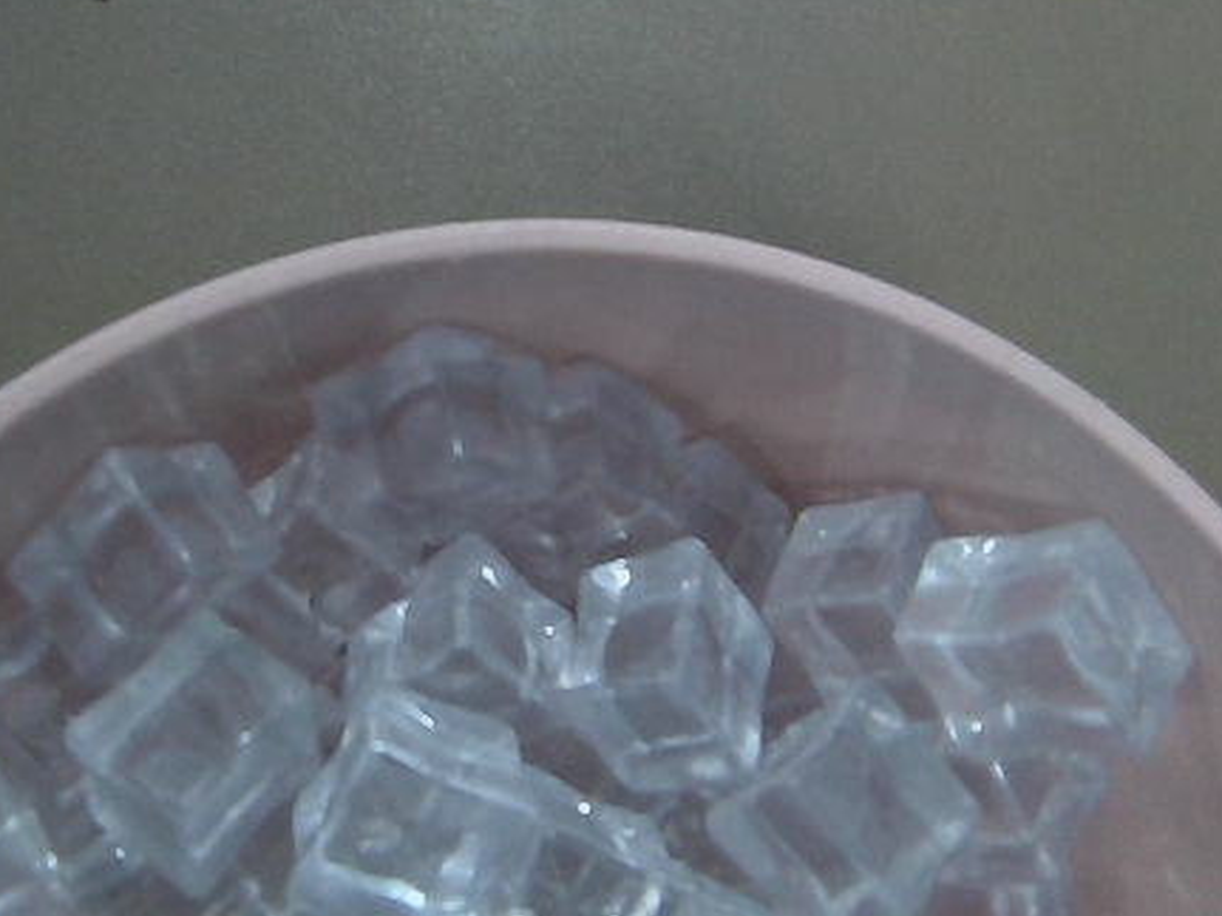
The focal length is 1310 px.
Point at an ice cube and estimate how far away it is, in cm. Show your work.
Location: (1039, 639)
Edge pixels: (1036, 534), (1049, 749)
Apparent span = √((1049 − 1036)² + (749 − 534)²) = 215 px
True span ≈ 2.6 cm
Distance from the camera = focal length × true span ÷ apparent span = 1310 × 2.6 ÷ 215 = 15.8 cm
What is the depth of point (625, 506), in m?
0.176
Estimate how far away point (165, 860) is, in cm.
15.7
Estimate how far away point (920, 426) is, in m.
0.161
